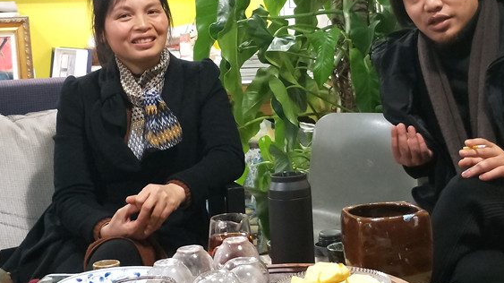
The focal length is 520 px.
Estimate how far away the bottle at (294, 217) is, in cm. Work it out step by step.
Edge pixels: (289, 171), (292, 263)
Actual size: about 15.6 cm
Size in the image = sqrt((292 - 289)^2 + (263 - 171)^2) = 92 px
Distance = focal length * actual size / size in the image = 520 * 15.6 / 92 = 88.2 cm
